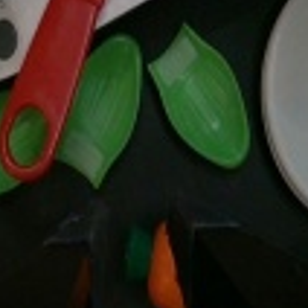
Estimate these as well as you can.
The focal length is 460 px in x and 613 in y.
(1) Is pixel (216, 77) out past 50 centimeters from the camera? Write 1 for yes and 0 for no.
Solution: 0
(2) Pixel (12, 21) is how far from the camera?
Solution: About 23.0 centimeters
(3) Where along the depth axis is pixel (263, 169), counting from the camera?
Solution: About 26.9 centimeters
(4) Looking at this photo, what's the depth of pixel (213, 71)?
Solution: About 26.1 centimeters
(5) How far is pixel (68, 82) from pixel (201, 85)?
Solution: About 7.8 centimeters
